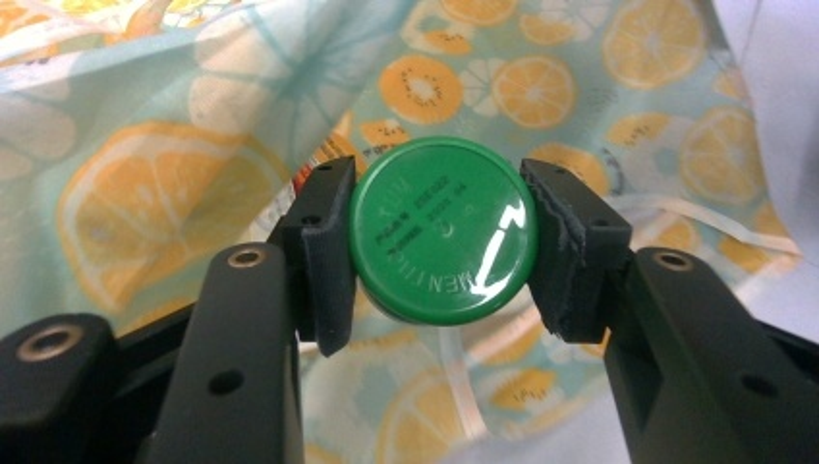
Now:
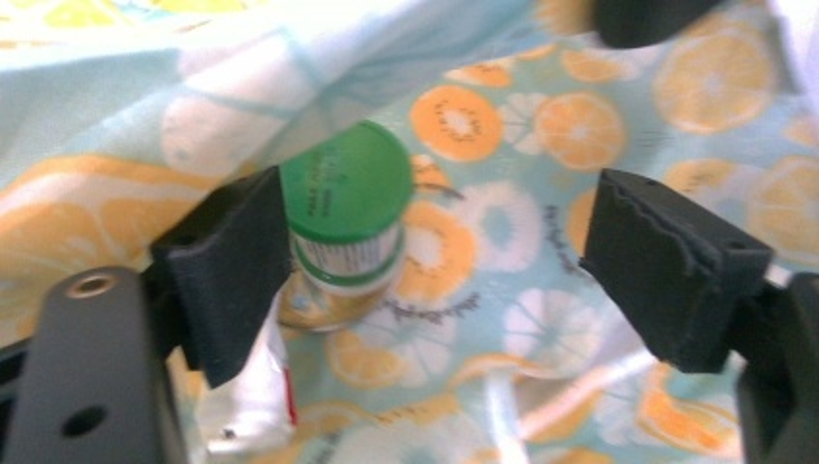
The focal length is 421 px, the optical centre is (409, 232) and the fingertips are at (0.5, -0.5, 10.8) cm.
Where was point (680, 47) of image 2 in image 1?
[624, 8]
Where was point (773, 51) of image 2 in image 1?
[702, 10]
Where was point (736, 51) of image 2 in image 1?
[672, 10]
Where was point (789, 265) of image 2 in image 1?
[714, 206]
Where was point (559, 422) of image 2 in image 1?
[510, 347]
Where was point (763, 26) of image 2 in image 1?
out of view
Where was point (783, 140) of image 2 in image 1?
[711, 92]
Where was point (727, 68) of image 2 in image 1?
[665, 27]
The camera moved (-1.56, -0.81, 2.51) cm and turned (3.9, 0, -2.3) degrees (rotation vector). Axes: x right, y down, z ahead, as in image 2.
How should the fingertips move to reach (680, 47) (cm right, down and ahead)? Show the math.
Same point in image 1: (624, 8)
Lens distortion: small
Without the rotation = (624, 8) rotated by (-3.9, 0, 2.3) degrees = (625, 52)
Parallax in x = 625 - 680 = -55 px
Pixels from centre = 625 - 409 = 216 px
Depth = (focal length · move right - pixels from centre · move ahead) / parallax = (421 · (-1.56) - 216 · 2.51) / (-55) = (-656.76 - 542.16) / (-55) = -1198.92 / (-55) = 21.8 cm
Right of the camera ≈ 14.2 cm
Down from the camera ≈ -9.7 cm
Offset = (right, down, depth) - fingertips = (14.2, -9.7, 21.8) - (0.5, -0.5, 10.8) = (13.7, -9.2, 11.0) cm
Between the fingers? no
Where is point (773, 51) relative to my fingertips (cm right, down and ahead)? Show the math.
Same point in image 1: (702, 10)
Lens distortion: small
Without the rotation = (702, 10) rotated by (-3.9, 0, 2.3) degrees = (701, 57)
Parallax in x = 701 - 773 = -72 px
Pixels from centre = 701 - 409 = 292 px
Depth = (focal length · move right - pixels from centre · move ahead) / parallax = (421 · (-1.56) - 292 · 2.51) / (-72) = (-656.76 - 732.92) / (-72) = -1389.68 / (-72) = 19.3 cm
Right of the camera ≈ 16.9 cm
Down from the camera ≈ -8.4 cm
Offset = (right, down, depth) - fingertips = (16.9, -8.4, 19.3) - (0.5, -0.5, 10.8) = (16.4, -7.9, 8.5) cm
Between the fingers? no
